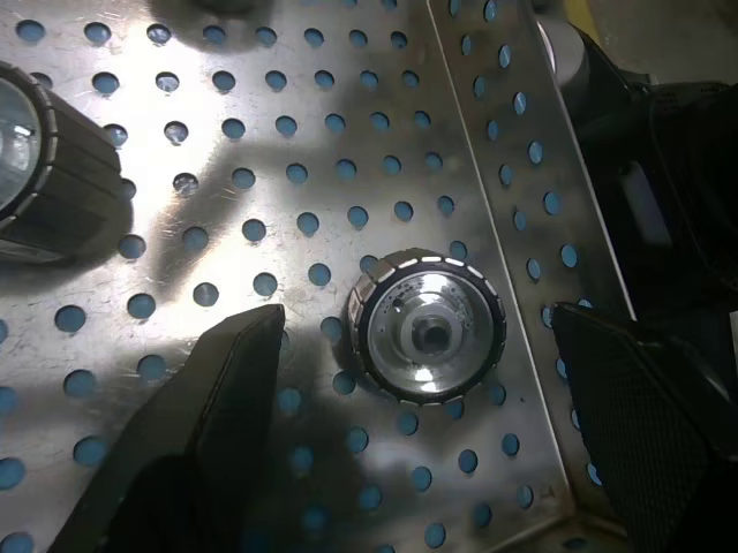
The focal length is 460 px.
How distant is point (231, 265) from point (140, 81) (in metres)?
0.06

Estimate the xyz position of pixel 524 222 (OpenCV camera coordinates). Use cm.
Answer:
(4.8, -1.8, 14.2)

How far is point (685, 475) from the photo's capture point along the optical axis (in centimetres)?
6.1

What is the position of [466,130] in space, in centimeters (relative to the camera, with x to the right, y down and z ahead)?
(3.2, -5.0, 15.2)

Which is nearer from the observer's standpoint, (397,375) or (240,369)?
(240,369)

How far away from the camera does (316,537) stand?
11.0 cm

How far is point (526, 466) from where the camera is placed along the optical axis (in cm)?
13.0

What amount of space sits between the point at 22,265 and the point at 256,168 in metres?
0.06

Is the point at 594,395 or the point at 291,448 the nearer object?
the point at 594,395

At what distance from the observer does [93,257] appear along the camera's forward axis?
10.9 cm

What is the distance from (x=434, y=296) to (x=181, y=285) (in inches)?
2.49

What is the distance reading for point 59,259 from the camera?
0.10m

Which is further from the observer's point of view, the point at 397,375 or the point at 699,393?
the point at 397,375

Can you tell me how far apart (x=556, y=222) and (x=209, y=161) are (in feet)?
0.33

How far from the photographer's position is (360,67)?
143 millimetres

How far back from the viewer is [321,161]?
0.13m

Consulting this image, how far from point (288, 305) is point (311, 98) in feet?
0.21

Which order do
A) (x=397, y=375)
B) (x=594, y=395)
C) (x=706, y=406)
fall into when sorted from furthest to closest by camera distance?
(x=397, y=375) → (x=594, y=395) → (x=706, y=406)

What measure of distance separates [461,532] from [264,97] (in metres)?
0.13

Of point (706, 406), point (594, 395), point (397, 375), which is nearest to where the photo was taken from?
point (706, 406)

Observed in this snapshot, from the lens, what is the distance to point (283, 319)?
0.341 feet

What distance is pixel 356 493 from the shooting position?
0.378 feet

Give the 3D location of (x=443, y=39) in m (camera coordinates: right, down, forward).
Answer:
(0.025, -0.083, 0.155)
